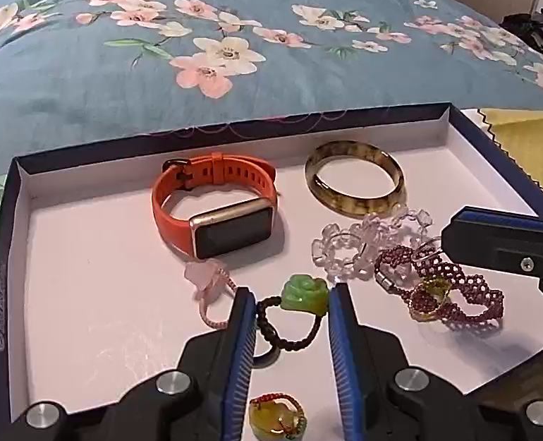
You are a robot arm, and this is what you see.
The point at (x=384, y=432) or the shallow white tray located at (x=87, y=255), which one's closer?
the point at (x=384, y=432)
Is the blue floral bed located at (x=179, y=15) nearer than 100 centimetres to the camera or not? Answer yes or no.
yes
In the actual world, the point at (x=537, y=44) is how far from the blue floral bed located at (x=179, y=15)? Use cm. A rough figure will do. Don't use digits.
one hundred forty-five centimetres
